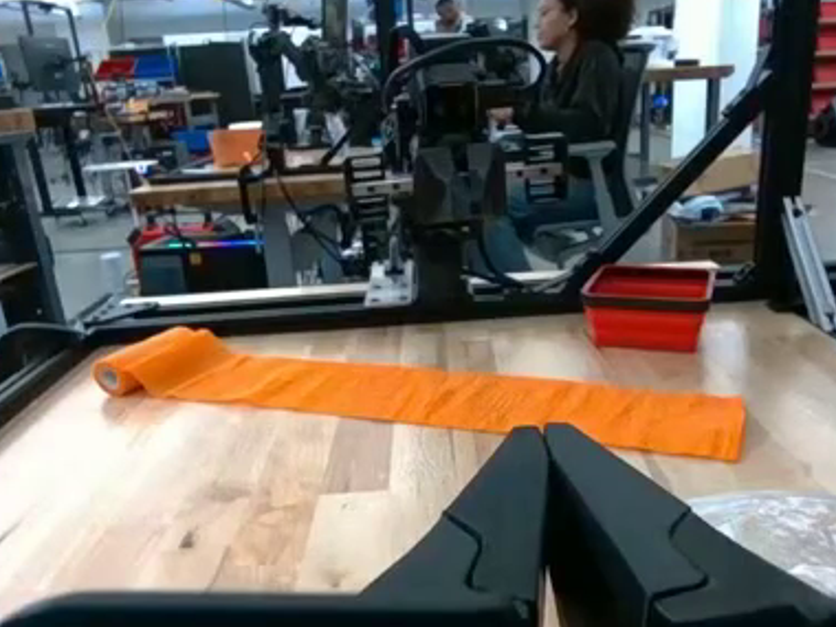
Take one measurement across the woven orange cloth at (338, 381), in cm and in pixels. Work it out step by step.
True span ≈ 54.4 cm
Endpoints: (105, 357), (742, 425)
Span in the image = √((742 − 105)² + (425 − 357)²) = 641 px
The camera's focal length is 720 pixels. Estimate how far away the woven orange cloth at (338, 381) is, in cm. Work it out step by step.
Depth = focal length × true span ÷ span in the image = 720 × 54.4 ÷ 641 = 61.1 cm
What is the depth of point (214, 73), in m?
3.59
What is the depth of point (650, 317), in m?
0.67
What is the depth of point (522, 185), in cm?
62.0
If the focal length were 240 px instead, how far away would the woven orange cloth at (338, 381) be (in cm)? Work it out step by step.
Depth = focal length × true span ÷ span in the image = 240 × 54.4 ÷ 641 = 20.4 cm
